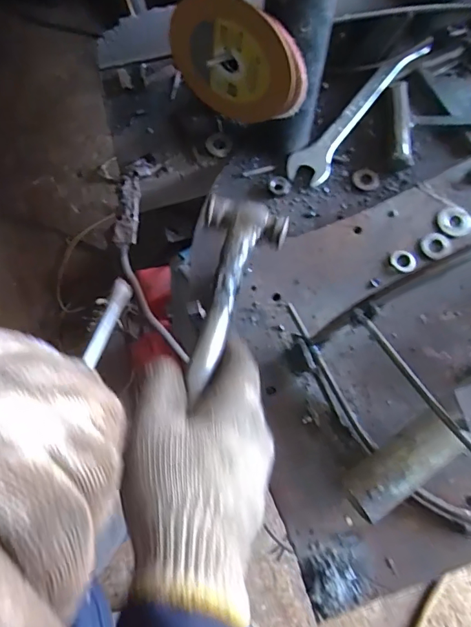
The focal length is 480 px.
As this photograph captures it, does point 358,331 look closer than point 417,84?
Yes

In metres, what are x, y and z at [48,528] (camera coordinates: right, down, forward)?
(-0.056, 0.064, 0.142)

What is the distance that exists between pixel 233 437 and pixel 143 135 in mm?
357

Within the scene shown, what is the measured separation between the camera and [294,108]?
376 mm

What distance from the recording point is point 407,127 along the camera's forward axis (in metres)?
0.462

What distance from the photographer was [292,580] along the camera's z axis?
1102mm

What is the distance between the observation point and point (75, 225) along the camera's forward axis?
1310 mm

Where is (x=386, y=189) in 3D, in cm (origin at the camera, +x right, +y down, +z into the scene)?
(14.6, -12.1, 46.5)

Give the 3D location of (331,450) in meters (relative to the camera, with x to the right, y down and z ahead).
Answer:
(0.072, 0.104, 0.369)

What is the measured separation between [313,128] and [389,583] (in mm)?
396

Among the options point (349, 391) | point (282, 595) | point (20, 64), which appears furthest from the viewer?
point (20, 64)

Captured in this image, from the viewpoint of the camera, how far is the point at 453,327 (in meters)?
0.398

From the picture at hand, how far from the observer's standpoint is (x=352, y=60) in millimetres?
495

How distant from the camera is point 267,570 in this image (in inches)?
43.43

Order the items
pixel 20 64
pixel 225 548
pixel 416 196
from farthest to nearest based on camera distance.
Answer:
pixel 20 64
pixel 416 196
pixel 225 548

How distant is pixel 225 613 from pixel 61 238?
1.244 m

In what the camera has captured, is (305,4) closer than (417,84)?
Yes

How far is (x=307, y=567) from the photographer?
1.130 ft

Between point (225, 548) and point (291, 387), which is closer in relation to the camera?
point (225, 548)

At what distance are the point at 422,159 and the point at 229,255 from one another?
25.6 centimetres

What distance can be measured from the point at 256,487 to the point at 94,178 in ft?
4.306

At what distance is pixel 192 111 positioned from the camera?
497mm

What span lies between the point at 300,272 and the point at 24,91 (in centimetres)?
152.6
